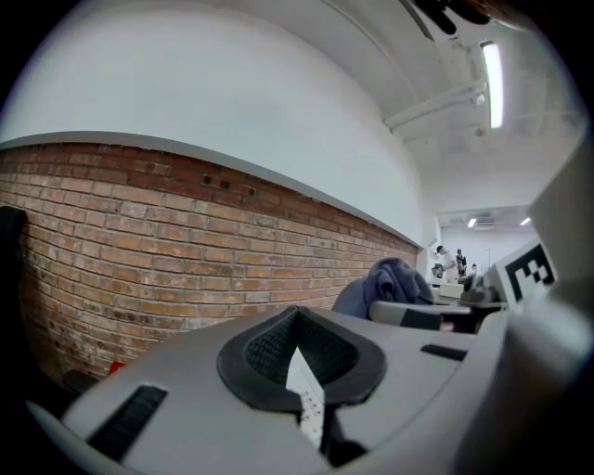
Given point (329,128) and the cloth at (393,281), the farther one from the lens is point (329,128).
